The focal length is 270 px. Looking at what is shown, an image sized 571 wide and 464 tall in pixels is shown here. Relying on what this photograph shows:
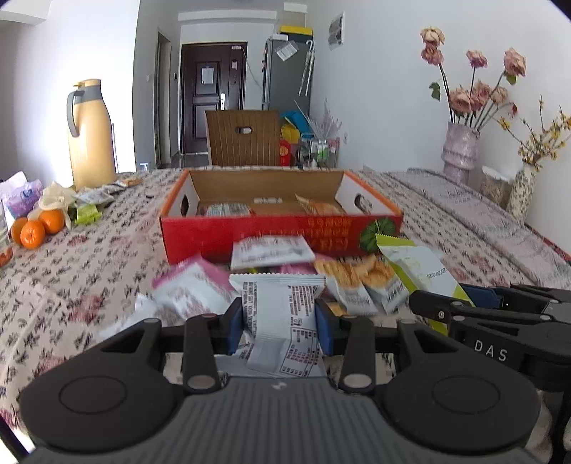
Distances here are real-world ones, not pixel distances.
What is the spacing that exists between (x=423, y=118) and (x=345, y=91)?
1069mm

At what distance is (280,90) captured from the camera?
278.6cm

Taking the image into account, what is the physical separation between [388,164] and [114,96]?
2643mm

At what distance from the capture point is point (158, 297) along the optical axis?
0.240 meters

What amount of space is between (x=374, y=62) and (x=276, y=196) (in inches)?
59.27

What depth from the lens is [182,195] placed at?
0.408m

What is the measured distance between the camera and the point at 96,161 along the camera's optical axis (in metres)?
0.569

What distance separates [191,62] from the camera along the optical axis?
374.6cm

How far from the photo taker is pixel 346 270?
0.966ft

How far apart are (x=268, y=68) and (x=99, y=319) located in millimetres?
3168

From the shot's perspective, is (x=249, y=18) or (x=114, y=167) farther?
(x=249, y=18)

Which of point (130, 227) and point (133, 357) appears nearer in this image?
point (133, 357)

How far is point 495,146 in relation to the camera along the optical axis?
2.148ft

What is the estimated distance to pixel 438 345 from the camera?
7.5cm

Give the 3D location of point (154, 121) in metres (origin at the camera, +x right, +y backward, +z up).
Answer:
(-1.662, -3.003, 1.545)

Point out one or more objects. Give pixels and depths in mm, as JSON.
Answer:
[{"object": "white packet", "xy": [281, 304], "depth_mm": 133}]

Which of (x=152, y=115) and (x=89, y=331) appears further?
(x=152, y=115)

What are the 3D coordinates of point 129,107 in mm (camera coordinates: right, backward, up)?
(-1553, -2180, 1344)
